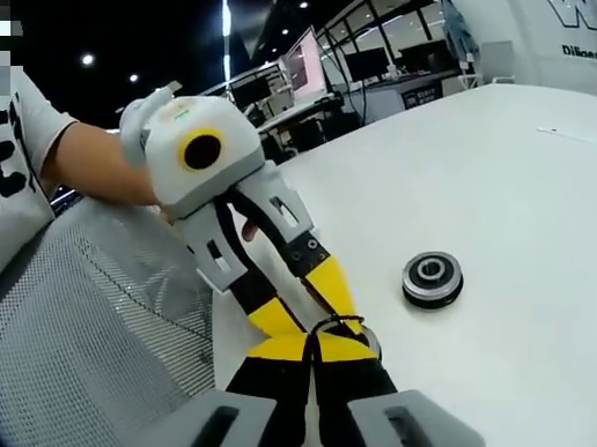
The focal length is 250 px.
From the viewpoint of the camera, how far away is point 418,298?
0.454ft

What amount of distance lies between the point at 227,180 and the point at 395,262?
0.15m

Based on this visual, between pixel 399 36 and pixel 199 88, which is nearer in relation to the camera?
pixel 399 36

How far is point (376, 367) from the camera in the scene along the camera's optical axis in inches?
2.80

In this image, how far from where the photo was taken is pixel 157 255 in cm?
26.1

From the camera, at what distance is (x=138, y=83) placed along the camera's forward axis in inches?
119.52

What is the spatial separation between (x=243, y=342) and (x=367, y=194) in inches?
9.13

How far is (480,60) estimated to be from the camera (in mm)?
1329

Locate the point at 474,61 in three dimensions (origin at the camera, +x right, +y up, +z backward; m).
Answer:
(1.572, 1.445, -1.387)

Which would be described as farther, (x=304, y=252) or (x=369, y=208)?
(x=369, y=208)

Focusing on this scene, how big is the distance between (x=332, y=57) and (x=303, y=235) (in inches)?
199.06

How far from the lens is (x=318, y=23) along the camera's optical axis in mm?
3511

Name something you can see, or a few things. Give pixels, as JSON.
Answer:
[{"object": "thin black rubber ring", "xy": [329, 320]}]

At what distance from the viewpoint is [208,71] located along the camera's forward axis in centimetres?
385.7

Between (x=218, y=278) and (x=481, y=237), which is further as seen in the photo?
(x=481, y=237)

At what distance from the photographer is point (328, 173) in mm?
437

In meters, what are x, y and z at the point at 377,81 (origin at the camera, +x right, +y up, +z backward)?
(0.826, 1.491, -2.157)

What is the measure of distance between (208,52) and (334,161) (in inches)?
169.00
